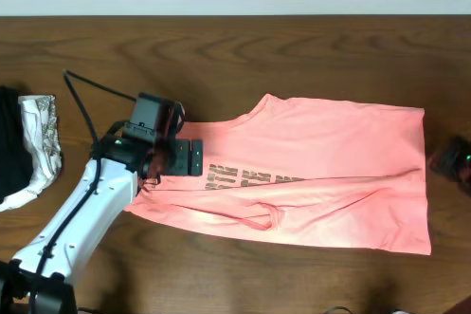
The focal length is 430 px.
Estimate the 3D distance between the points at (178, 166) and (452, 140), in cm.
45.6
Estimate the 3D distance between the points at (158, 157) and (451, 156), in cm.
48.0
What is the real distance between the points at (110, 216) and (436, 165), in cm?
53.2
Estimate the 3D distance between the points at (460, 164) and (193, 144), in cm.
43.7
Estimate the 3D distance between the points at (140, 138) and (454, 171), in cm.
51.0
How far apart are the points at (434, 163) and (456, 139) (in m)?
0.052
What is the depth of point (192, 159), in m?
0.760
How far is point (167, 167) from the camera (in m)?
0.720
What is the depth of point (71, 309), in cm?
43.5
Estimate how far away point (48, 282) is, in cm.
41.9
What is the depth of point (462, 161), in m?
0.684
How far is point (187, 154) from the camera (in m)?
0.740
